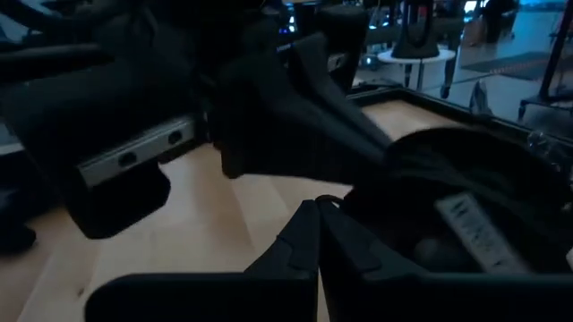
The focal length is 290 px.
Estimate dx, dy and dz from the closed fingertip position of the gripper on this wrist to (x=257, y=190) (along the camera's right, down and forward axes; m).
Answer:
(-0.044, 0.013, 0.210)

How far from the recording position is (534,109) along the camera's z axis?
2.142m

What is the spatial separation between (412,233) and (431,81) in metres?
3.098

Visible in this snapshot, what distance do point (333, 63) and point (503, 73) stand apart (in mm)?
3745

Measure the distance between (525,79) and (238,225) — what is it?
141.45 inches

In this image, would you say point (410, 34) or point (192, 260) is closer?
point (192, 260)

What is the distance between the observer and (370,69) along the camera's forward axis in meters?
3.134

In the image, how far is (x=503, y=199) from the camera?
0.088 metres

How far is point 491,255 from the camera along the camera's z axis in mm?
79

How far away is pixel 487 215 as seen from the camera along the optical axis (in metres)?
0.084

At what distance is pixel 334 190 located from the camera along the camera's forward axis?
0.306 m

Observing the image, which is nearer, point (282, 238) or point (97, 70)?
point (282, 238)

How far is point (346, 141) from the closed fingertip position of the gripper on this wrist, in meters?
0.030

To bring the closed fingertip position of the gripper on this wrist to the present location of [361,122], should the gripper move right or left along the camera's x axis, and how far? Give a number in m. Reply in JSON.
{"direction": "right", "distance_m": 0.020}

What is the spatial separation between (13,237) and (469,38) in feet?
15.376

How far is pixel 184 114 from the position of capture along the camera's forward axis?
0.125 meters

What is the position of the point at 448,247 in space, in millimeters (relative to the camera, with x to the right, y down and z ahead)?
(47, 25, 86)

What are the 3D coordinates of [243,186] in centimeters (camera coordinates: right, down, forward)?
(-5.0, 2.7, 32.9)

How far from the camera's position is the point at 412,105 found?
50.2 centimetres

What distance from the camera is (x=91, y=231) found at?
0.106 m

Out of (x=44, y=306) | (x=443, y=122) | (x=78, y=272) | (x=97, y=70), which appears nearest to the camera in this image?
(x=97, y=70)

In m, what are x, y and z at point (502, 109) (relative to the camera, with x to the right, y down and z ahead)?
(1.685, -0.414, 2.273)

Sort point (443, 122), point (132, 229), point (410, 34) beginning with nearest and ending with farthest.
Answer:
point (132, 229) → point (443, 122) → point (410, 34)

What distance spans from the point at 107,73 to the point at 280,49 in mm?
71

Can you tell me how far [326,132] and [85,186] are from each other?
8.9 centimetres

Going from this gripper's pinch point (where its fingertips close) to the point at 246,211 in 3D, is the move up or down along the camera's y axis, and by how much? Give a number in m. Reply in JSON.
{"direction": "down", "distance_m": 0.030}

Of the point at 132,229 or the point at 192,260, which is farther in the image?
the point at 132,229
